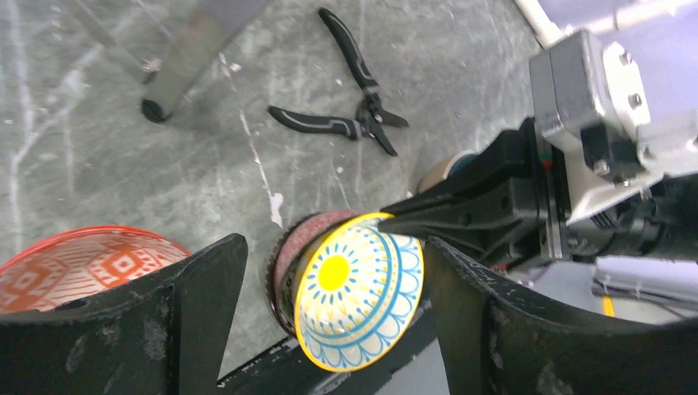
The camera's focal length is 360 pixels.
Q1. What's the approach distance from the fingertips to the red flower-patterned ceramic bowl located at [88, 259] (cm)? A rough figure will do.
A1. About 2 centimeters, forward only.

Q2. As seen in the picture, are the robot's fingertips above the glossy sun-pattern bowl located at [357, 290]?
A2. Yes.

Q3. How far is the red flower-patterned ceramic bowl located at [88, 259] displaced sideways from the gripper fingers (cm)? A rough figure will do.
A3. Estimate: 15 centimeters to the left.

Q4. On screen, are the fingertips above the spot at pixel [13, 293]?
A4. Yes.

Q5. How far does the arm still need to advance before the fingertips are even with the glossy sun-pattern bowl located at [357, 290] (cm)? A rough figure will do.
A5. I'd say 6 centimeters.

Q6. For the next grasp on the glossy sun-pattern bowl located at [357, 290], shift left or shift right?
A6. For the glossy sun-pattern bowl located at [357, 290], it's right.

